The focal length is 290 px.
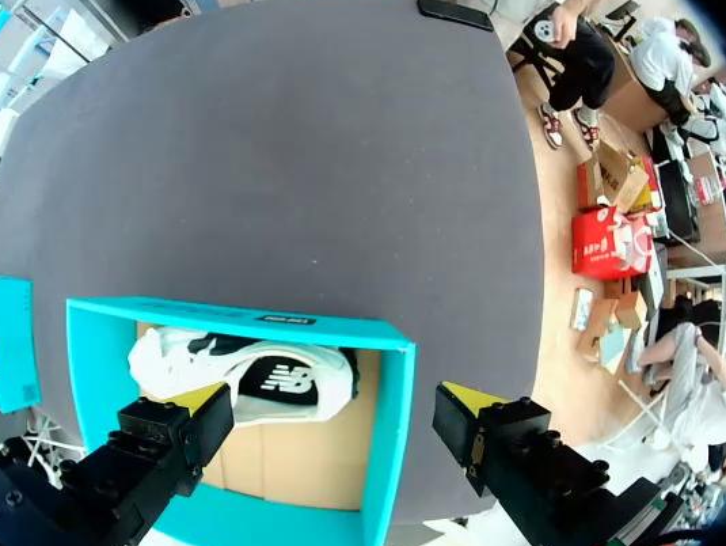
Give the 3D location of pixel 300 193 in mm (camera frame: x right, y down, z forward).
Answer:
(-79, -102, 352)

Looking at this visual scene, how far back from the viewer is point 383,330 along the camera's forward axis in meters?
0.261

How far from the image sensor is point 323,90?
36.4cm

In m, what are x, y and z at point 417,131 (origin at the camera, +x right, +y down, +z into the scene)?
(0.080, -0.199, 0.366)

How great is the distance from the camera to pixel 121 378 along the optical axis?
277mm

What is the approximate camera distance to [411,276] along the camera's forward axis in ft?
1.155

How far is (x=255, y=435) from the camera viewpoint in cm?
32.1

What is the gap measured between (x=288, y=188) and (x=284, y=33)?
32.8cm

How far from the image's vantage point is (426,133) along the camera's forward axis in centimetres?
36.7

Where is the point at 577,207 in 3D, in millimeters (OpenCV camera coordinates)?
(1134, -344, 1169)

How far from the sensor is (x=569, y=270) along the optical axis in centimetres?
114.5

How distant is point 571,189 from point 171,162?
1.649 meters

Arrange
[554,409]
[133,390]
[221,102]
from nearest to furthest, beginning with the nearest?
[133,390] → [221,102] → [554,409]

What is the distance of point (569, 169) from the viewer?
3.871ft

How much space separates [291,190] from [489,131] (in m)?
0.311

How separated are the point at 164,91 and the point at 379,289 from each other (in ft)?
1.697

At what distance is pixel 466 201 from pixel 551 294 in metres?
1.088

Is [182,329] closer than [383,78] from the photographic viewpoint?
Yes

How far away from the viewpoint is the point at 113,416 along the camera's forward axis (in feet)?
0.797

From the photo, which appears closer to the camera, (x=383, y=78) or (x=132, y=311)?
(x=132, y=311)

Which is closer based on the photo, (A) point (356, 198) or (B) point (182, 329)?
(B) point (182, 329)

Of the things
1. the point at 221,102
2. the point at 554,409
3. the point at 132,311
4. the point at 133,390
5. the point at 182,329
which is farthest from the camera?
the point at 554,409

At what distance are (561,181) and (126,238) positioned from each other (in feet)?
5.517
